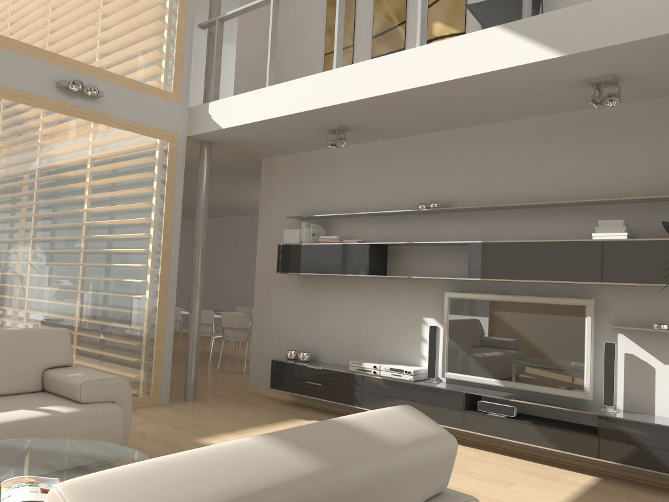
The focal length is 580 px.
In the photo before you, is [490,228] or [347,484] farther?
[490,228]

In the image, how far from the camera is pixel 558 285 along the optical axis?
4.50 meters

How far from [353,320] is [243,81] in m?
3.38

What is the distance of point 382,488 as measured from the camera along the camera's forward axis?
1.57m

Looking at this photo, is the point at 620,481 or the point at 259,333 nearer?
the point at 620,481

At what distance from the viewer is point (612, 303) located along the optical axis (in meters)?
4.24

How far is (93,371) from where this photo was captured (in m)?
3.98

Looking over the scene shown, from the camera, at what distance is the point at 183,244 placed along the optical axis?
14.1 m

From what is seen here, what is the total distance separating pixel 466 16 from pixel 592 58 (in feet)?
6.44

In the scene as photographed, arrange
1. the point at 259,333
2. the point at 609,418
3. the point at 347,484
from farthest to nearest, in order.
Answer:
1. the point at 259,333
2. the point at 609,418
3. the point at 347,484

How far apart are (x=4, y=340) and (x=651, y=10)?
443 centimetres

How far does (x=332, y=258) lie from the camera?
5604mm

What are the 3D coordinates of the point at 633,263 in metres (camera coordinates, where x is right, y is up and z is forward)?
(2.01, -0.08, 3.90)

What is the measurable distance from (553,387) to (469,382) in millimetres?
745

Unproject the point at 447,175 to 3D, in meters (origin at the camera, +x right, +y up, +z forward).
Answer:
(1.02, 0.68, 5.21)

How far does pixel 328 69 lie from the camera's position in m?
6.24

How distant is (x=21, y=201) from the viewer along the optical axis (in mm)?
4714

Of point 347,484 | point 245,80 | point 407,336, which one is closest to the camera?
point 347,484

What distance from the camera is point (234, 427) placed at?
494 centimetres

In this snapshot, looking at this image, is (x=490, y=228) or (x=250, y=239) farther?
(x=250, y=239)

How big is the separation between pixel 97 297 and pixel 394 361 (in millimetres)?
2773

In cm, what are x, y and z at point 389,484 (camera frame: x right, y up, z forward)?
(15, -64, 160)

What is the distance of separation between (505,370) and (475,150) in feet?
6.20
